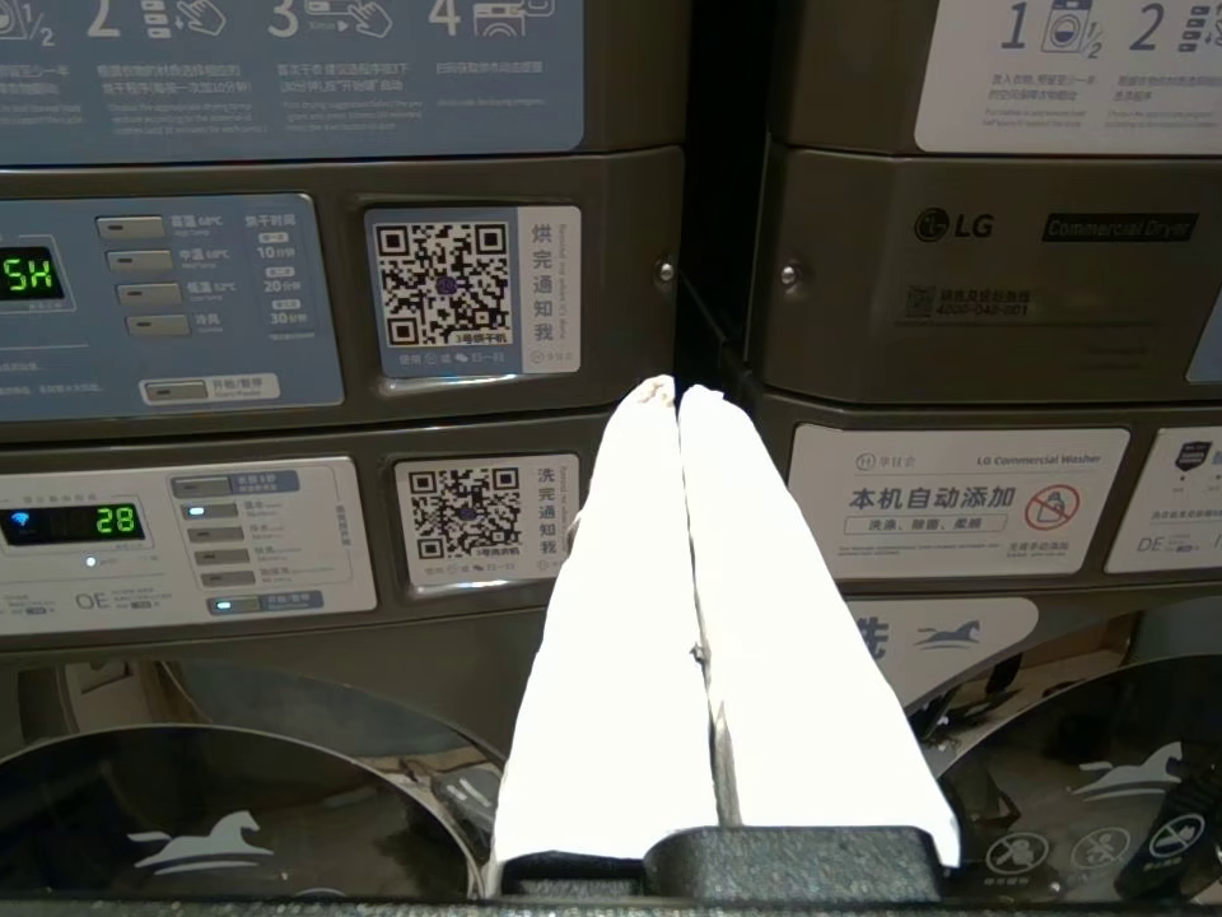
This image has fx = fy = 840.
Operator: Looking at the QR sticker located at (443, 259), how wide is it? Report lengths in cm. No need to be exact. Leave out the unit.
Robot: 6
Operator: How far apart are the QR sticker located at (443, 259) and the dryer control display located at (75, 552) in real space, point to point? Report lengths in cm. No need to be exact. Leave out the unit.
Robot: 26
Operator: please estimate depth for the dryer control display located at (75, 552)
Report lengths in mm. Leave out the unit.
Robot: 455
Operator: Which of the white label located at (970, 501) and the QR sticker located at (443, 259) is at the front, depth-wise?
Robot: QR sticker
